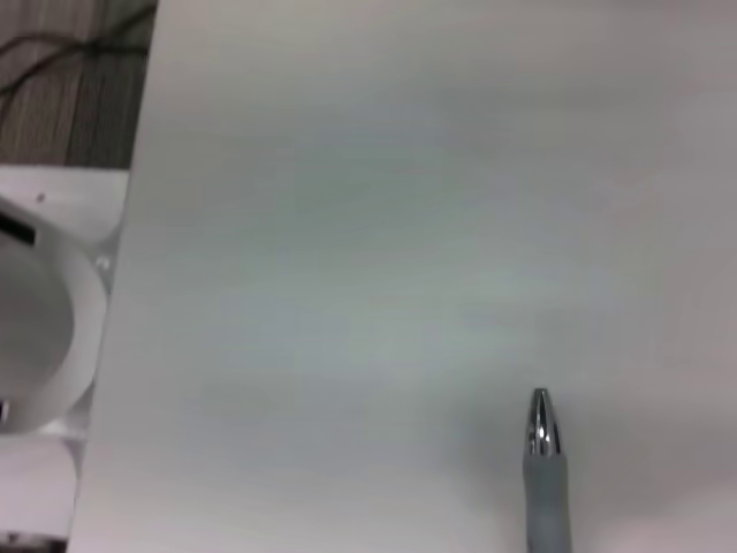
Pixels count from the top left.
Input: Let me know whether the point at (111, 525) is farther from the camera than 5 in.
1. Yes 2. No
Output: 1
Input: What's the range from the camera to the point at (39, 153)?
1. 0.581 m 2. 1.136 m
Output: 2
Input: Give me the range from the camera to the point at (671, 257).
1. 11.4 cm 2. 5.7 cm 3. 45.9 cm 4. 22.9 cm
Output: 4
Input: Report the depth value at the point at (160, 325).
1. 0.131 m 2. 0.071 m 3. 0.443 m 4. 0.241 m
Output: 4
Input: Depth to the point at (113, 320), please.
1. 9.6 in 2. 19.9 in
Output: 1
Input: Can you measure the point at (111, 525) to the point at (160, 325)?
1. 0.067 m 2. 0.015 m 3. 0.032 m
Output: 1
